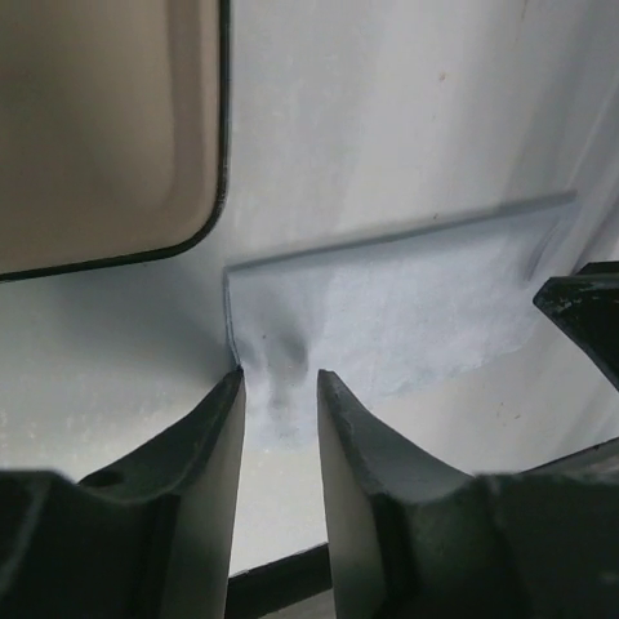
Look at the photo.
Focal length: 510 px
Distance from the claw tips to the grey-blue cloth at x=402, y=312 is estimated at 5.1 cm.
